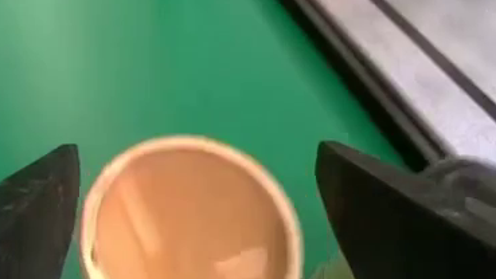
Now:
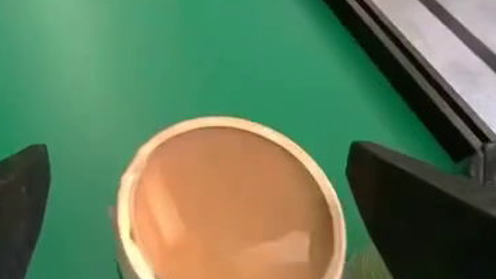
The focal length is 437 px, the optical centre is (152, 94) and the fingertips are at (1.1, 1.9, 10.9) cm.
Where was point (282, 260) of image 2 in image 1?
[241, 278]
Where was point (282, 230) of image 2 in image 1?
[242, 247]
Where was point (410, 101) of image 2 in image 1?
[369, 116]
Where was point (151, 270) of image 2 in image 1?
out of view
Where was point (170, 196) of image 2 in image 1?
[131, 217]
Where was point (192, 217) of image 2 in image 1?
[154, 238]
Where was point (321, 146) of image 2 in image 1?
[287, 162]
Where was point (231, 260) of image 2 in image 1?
out of view
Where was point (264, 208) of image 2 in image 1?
[223, 227]
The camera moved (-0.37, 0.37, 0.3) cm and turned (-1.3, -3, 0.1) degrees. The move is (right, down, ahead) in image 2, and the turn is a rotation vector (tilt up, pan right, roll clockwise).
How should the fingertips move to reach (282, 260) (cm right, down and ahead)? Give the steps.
Match in image 1: (241, 278)
Lens distortion: small
With the camera's turn undone = (241, 278) rotated by (1.3, 3, -0.1) degrees = (264, 268)
Parallax in x = 264 - 282 = -18 px
Pixels from centre = 264 - 152 = 112 px
Depth = (focal length * move right - pixels from centre * move ahead) / parallax = (437 * (-0.37) - 112 * 0.3) / (-18) = (-161.69 - 33.6) / (-18) = -195.29 / (-18) = 10.8 cm
Right of the camera = (x - centre x) * depth / focal length = (282 - 152) * 10.8 / 437 = 3.2 cm
Down from the camera = (y - centre y) * depth / focal length = (260 - 94) * 10.8 / 437 = 4.1 cm
Offset = (right, down, depth) - fingertips = (3.2, 4.1, 10.8) - (1.1, 1.9, 10.9) = (2.1, 2.2, -0.1) cm
Would the fingertips close on that exact spot? no
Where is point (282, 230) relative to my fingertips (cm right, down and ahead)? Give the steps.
Match in image 1: (242, 247)
Lens distortion: small
With the camera's turn undone = (242, 247) rotated by (1.3, 3, -0.1) degrees = (266, 238)
Parallax in x = 266 - 282 = -16 px
Pixels from centre = 266 - 152 = 114 px
Depth = (focal length * move right - pixels from centre * move ahead) / parallax = (437 * (-0.37) - 114 * 0.3) / (-16) = (-161.69 - 34.2) / (-16) = -195.89 / (-16) = 12.2 cm
Right of the camera = (x - centre x) * depth / focal length = (282 - 152) * 12.2 / 437 = 3.6 cm
Down from the camera = (y - centre y) * depth / focal length = (230 - 94) * 12.2 / 437 = 3.8 cm
Offset = (right, down, depth) - fingertips = (3.6, 3.8, 12.2) - (1.1, 1.9, 10.9) = (2.5, 1.9, 1.3) cm
Would the fingertips close on that exact spot? no
